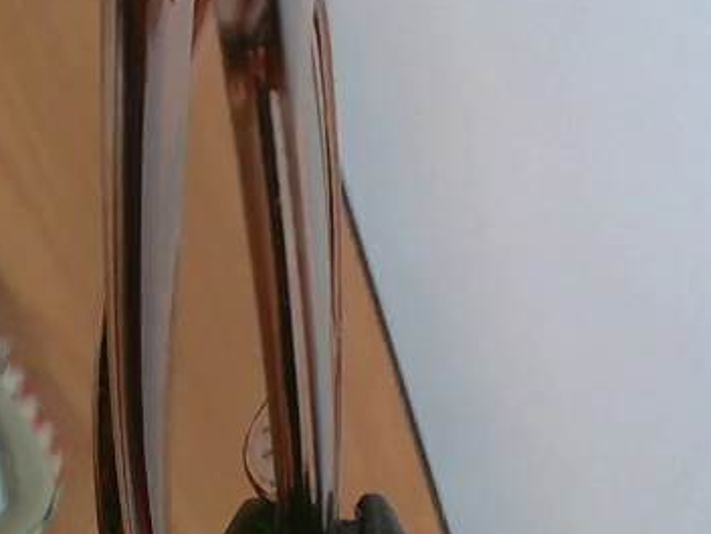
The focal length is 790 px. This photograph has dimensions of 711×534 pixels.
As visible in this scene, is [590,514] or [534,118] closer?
[534,118]

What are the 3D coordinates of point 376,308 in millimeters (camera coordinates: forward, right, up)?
(447, 11, -23)

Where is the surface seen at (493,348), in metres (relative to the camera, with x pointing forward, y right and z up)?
(0.428, 0.073, -0.043)

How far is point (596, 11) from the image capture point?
0.35 metres

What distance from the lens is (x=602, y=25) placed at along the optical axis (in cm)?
35.2

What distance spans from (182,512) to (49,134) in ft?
0.46

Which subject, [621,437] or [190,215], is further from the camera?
[621,437]

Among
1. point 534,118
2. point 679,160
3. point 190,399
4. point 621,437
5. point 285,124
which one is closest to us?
point 285,124

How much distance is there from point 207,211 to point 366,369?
12.5 centimetres

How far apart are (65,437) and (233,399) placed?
0.08 metres

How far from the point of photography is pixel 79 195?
265 millimetres

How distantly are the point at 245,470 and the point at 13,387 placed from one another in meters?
0.14

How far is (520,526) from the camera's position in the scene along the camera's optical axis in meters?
0.45

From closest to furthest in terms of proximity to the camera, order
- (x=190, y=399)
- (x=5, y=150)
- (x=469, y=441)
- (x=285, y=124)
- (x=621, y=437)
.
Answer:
1. (x=285, y=124)
2. (x=5, y=150)
3. (x=190, y=399)
4. (x=621, y=437)
5. (x=469, y=441)

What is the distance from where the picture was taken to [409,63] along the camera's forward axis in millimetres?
402

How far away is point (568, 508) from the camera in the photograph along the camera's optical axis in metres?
0.43

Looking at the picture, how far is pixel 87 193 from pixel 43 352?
0.06 meters

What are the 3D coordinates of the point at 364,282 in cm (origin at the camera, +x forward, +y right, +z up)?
(40.6, 0.4, -0.8)

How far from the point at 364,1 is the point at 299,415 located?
0.35m

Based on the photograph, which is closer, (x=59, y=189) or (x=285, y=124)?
(x=285, y=124)

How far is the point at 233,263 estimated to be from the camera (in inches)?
12.82

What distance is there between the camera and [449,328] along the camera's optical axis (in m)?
0.44

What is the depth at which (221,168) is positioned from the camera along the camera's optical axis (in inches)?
12.90
